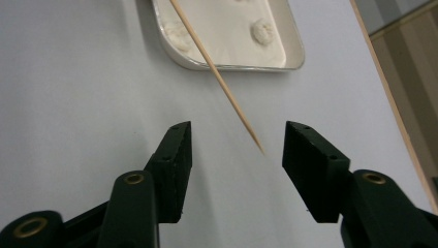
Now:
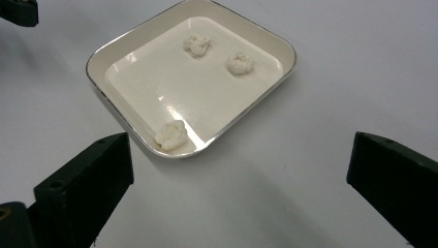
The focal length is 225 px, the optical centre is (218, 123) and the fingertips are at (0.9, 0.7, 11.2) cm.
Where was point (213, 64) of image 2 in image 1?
[242, 14]
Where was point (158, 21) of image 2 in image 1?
out of view
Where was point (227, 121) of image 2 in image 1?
[228, 64]
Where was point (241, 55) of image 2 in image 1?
[269, 28]
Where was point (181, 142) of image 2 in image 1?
[186, 47]
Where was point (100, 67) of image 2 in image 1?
out of view
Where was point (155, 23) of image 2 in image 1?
out of view
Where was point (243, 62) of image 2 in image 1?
[267, 33]
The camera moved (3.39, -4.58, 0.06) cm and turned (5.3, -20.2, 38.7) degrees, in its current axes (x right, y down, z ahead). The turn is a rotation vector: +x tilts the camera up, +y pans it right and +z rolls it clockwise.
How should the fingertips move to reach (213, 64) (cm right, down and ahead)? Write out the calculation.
Match in image 1: (242, 14)
Lens distortion: small
With the camera's turn undone = (242, 14) rotated by (-5.3, 20.2, -38.7) degrees = (249, 17)
Parallax in y = 17 - 64 = -47 px
Pixels from centre = 17 - 123 = -106 px
Depth = (focal length * move down - pixels from centre * move ahead) / parallax = (225 * (-4.58) - (-106) * 0.06) / (-47) = (-1030.5 - (-6.36)) / (-47) = -1024.14 / (-47) = 21.8 cm
Right of the camera = (x - centre x) * depth / focal length = (213 - 218) * 21.8 / 225 = -0.5 cm
Down from the camera = (y - centre y) * depth / focal length = (64 - 123) * 21.8 / 225 = -5.7 cm
Offset = (right, down, depth) - fingertips = (-0.5, -5.7, 21.8) - (0.9, 0.7, 11.2) = (-1.4, -6.4, 10.6) cm
Would the fingertips close on that exact spot? no
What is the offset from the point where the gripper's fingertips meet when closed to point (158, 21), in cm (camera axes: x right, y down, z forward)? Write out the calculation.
Match in image 1: out of view, so can't triangulate
Depth ~ 23.6 cm
Right of the camera = (x - centre x) * depth / focal length = (158 - 218) * 23.6 / 225 = -6.3 cm
Down from the camera = (y - centre y) * depth / focal length = (21 - 123) * 23.6 / 225 = -10.7 cm
Offset = (right, down, depth) - fingertips = (-6.3, -10.7, 23.6) - (0.9, 0.7, 11.2) = (-7.2, -11.4, 12.4) cm
Would the fingertips close on that exact spot? no
